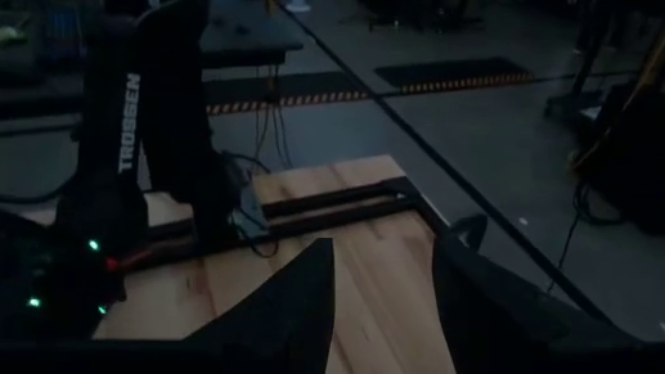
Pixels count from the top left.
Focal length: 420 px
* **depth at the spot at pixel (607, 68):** 3.499 m
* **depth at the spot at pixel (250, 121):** 2.685 m
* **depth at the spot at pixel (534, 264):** 1.841 m
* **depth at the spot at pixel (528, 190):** 2.285 m
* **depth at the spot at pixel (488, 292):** 0.074 m
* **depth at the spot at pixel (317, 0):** 5.090 m
